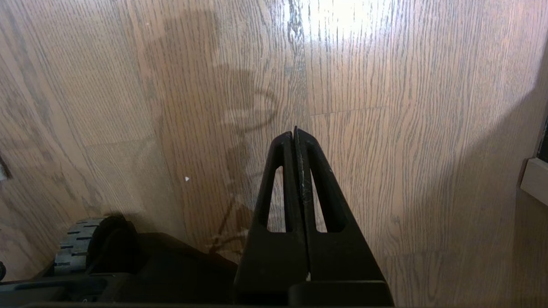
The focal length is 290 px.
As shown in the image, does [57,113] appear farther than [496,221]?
No

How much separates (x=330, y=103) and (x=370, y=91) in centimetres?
6.5

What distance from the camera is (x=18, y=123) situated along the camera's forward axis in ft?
1.50

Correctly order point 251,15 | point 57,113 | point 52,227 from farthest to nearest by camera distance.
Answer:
1. point 52,227
2. point 57,113
3. point 251,15

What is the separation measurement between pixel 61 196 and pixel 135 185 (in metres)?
0.14

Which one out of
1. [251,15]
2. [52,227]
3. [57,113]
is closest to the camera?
[251,15]

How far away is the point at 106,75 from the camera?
0.43 metres

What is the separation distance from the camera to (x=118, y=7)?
393 millimetres

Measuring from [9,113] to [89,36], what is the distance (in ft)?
0.64

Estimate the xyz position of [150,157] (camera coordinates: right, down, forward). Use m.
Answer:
(-0.212, 0.005, 0.485)

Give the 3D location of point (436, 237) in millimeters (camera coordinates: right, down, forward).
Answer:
(324, 167, 581)

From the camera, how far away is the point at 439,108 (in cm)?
47.0

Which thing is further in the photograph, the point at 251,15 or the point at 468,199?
the point at 468,199

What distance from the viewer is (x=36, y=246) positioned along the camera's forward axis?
0.56 m

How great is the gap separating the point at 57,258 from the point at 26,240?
213 millimetres

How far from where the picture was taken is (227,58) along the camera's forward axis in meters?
0.42

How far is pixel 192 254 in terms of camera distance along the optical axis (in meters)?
0.57

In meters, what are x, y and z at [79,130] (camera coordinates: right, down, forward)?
(-0.322, -0.040, 0.463)

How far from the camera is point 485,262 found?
61.3 centimetres

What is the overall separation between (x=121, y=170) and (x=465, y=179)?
61.6 centimetres

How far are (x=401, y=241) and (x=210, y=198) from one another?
38.6cm

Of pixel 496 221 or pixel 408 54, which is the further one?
pixel 496 221

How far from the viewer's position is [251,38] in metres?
0.41
